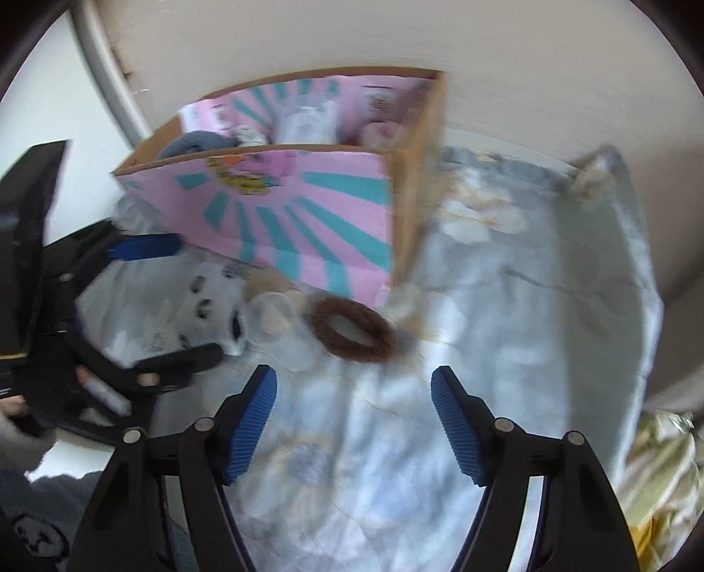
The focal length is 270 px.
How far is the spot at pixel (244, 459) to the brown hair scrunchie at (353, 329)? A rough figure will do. roughly 10 cm
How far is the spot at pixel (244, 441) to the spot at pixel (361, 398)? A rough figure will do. roughly 8 cm
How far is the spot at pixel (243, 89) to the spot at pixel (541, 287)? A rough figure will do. roughly 33 cm
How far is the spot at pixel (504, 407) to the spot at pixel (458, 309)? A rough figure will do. roughly 7 cm
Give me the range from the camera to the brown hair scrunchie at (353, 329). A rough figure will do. Somewhere near 16 cm.
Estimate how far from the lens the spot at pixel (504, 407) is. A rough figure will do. About 13 cm.
